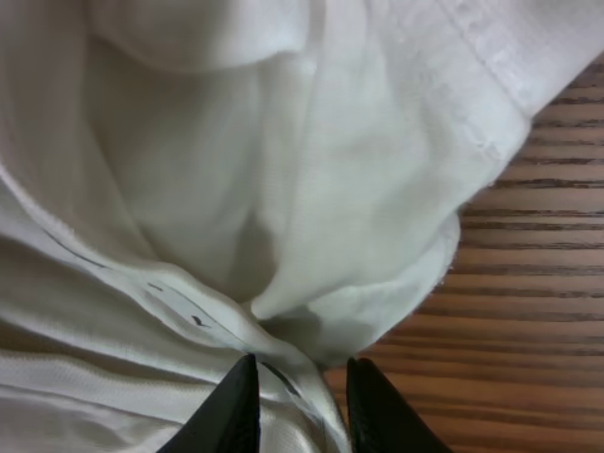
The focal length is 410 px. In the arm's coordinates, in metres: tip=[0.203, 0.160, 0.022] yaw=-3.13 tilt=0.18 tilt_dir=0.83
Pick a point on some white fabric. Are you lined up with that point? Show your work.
White fabric: pixel (203, 162)
Spot straight below the gripper: (321, 311)
Error right in the picture ≈ -0.032 m
Error up in the picture ≈ 0.038 m
Picture right, in the arm's axes = (cos(yaw), sin(yaw)) = (cos(-3.13), sin(-3.13)) = (-1.000, -0.012)
Picture up, in the arm's axes = (-sin(yaw), cos(yaw)) = (0.012, -1.000)
Move = error right * picture right + error up * picture up = -0.032 * (-1.000, -0.012) + 0.038 * (0.012, -1.000) = (0.032, -0.038) m
Target = tip + move = (0.203, 0.160) + (0.032, -0.038) = (0.235, 0.122) m
Length of the move = sqrt(0.032^2 + (-0.038)^2) = 0.050 m
Lined up (within 0.02 m)? 0.050 >= 0.02, so no
